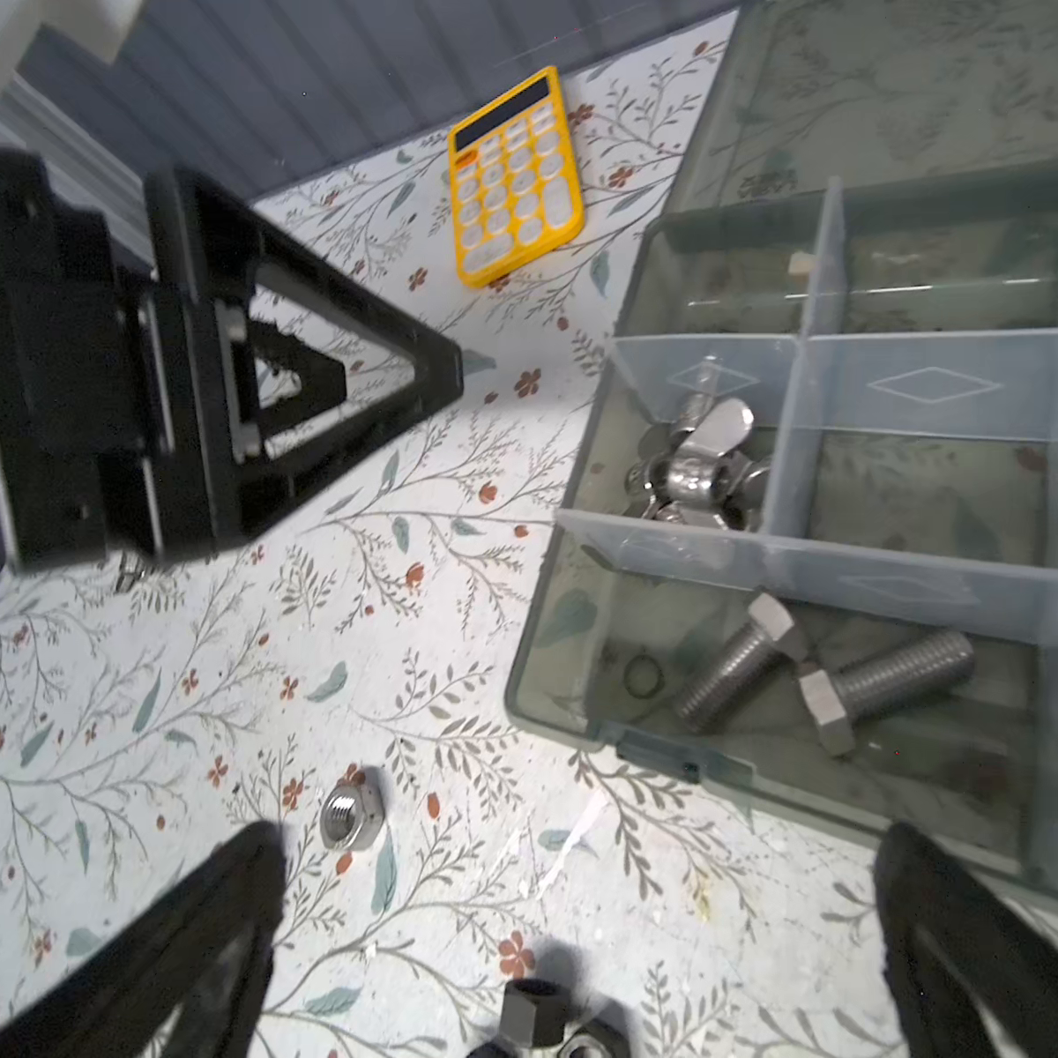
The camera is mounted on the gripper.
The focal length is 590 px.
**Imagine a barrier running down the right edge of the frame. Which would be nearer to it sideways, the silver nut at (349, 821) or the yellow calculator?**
the yellow calculator

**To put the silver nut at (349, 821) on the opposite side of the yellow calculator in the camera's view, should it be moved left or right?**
right

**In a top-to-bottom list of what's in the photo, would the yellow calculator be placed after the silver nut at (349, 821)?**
no

